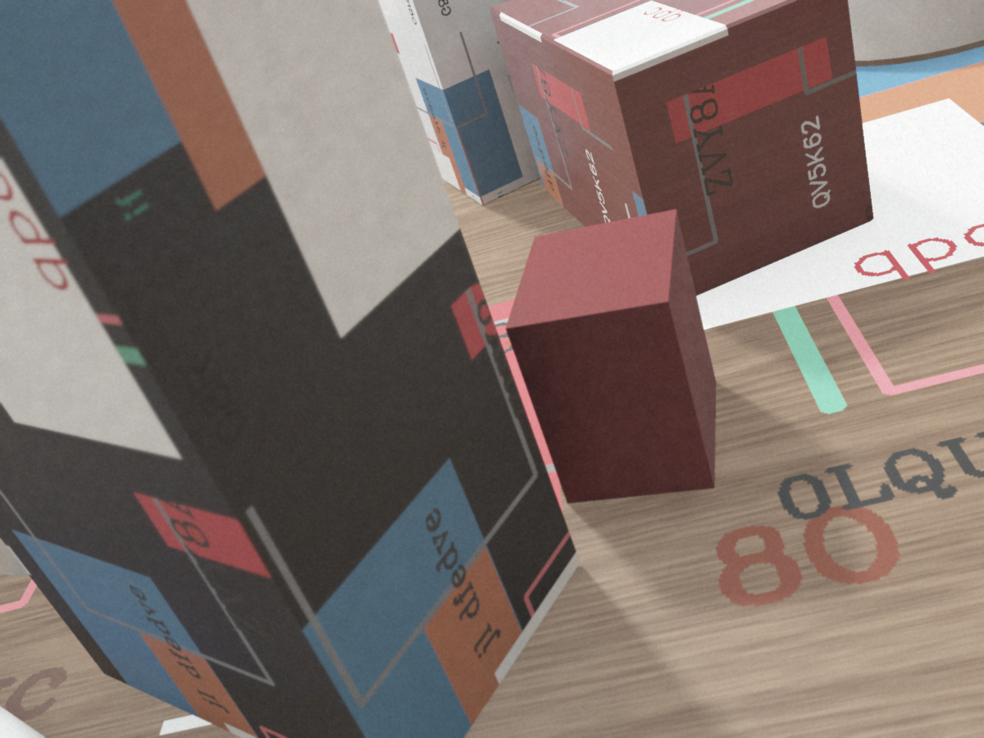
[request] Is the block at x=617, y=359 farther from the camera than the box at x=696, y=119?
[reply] No
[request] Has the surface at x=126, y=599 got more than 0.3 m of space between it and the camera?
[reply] No
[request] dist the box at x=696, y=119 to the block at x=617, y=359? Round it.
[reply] 0.09 m
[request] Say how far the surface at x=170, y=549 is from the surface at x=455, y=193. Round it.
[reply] 0.28 m
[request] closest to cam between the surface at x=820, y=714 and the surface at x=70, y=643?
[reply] The surface at x=820, y=714
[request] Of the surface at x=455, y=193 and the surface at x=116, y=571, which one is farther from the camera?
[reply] The surface at x=455, y=193
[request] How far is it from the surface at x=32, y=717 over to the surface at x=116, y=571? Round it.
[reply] 0.07 m
